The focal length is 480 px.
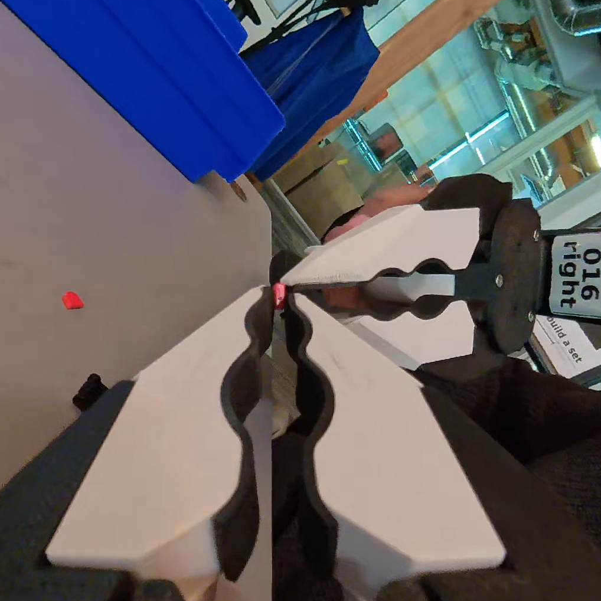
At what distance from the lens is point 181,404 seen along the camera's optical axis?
0.289 feet

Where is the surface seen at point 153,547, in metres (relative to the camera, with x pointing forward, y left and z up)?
(0.062, 0.020, -0.034)

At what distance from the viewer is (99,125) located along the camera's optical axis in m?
0.346

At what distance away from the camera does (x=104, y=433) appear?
0.081 meters

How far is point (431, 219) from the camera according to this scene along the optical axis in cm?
18.7

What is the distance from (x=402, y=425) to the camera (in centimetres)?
8.4

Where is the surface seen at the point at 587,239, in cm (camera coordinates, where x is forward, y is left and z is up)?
(22.7, -13.2, 2.7)

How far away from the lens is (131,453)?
7.7 cm

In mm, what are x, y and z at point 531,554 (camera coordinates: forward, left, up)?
(63, -32, -35)

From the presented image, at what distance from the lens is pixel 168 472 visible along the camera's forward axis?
0.242 ft

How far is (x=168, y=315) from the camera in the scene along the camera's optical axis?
0.916ft

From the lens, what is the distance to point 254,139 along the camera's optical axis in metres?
0.418
